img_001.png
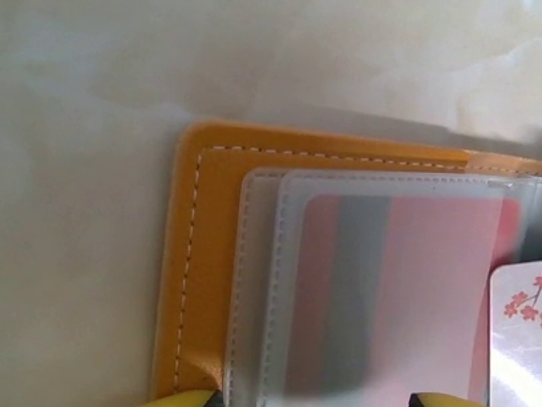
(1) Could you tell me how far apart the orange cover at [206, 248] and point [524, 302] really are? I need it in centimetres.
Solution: 6.9
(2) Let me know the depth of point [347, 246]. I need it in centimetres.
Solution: 9.0
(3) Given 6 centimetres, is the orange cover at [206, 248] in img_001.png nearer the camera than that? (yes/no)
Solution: No
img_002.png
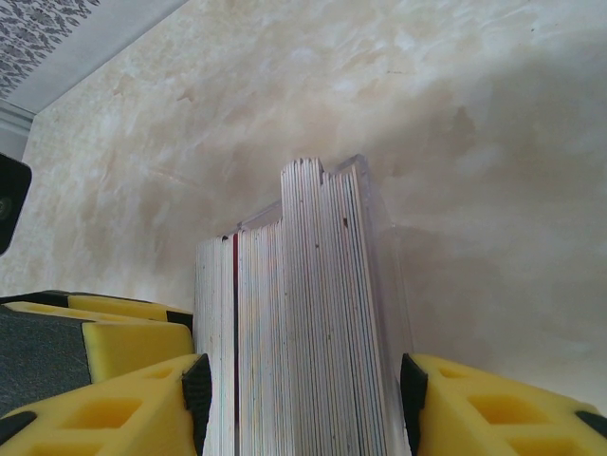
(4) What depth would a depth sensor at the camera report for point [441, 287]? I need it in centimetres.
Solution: 14.9
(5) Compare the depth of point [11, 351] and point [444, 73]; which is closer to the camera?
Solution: point [11, 351]
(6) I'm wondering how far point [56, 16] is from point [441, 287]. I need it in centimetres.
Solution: 56.0
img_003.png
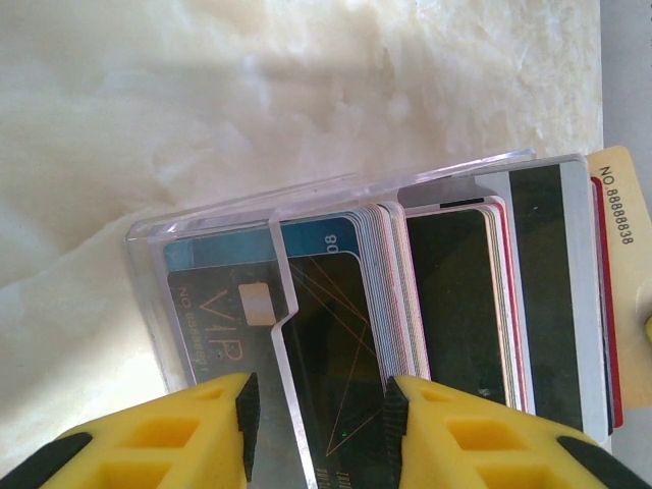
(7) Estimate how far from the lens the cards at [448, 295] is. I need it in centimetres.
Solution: 11.1
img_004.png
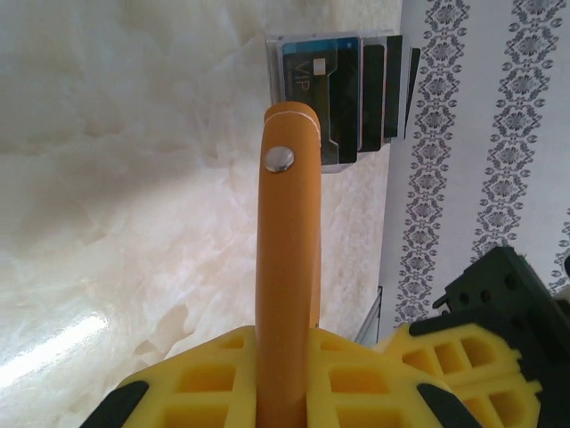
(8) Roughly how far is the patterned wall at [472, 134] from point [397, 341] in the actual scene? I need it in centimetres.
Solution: 62.5
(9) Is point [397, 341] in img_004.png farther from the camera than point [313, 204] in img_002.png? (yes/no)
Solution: Yes
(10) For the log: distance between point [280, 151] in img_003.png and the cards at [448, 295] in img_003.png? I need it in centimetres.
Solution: 7.6
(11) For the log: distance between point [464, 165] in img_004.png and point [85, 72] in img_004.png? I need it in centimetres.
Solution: 67.5
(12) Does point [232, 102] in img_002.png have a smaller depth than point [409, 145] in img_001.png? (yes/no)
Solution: No
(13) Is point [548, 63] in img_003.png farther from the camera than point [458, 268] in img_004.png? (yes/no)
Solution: No
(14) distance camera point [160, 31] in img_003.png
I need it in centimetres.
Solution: 11.4
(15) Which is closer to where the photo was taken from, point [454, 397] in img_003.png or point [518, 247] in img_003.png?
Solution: point [454, 397] in img_003.png
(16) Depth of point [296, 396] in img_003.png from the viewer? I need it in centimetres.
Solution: 10.0
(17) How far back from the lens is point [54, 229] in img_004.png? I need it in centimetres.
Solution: 13.6
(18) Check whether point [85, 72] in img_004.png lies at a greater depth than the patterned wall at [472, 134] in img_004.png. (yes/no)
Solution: No
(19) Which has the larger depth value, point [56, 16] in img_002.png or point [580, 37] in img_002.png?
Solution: point [56, 16] in img_002.png
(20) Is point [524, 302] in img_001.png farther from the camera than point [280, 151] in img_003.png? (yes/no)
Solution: No
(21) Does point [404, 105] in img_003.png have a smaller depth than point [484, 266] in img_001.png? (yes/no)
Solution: No
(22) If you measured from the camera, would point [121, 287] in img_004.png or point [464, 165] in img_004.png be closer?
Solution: point [121, 287] in img_004.png
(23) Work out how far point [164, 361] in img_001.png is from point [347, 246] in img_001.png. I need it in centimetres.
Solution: 3.6
